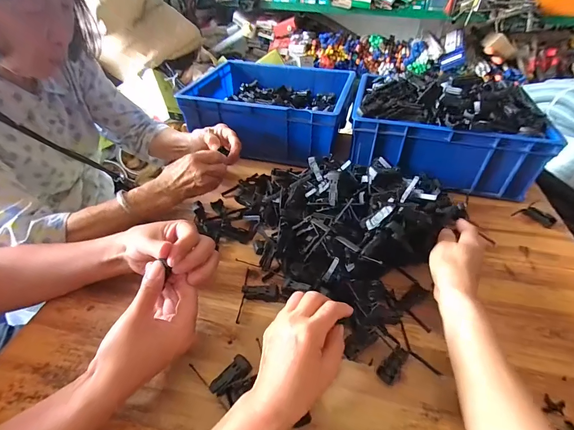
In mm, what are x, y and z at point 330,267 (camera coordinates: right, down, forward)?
(53, 65, 376)

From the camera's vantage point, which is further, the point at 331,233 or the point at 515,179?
the point at 515,179

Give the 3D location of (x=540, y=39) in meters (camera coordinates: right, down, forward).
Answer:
(1.344, -0.930, 1.631)

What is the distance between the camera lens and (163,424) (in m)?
0.31

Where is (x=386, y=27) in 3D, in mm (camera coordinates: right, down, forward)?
(569, -1078, 1767)

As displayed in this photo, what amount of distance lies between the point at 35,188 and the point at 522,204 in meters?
0.90

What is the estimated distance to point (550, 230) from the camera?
508 millimetres

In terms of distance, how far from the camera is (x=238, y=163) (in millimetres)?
689

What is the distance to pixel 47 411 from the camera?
263mm

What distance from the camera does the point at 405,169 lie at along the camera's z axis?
588 millimetres

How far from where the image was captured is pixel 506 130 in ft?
1.72

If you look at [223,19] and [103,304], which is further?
[223,19]

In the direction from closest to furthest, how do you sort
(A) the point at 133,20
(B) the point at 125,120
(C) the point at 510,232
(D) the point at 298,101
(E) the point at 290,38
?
(C) the point at 510,232
(B) the point at 125,120
(D) the point at 298,101
(A) the point at 133,20
(E) the point at 290,38

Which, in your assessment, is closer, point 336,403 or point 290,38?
point 336,403

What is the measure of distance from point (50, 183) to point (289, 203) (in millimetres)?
485

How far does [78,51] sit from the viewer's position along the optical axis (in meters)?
0.56

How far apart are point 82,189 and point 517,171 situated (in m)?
0.87

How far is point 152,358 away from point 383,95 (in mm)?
551

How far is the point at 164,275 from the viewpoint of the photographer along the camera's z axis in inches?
13.04

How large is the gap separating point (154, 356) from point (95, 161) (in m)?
0.63

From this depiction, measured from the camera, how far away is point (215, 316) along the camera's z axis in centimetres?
39.7

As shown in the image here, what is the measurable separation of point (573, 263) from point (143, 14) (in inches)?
71.77

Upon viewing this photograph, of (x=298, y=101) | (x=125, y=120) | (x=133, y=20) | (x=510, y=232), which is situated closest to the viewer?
(x=510, y=232)
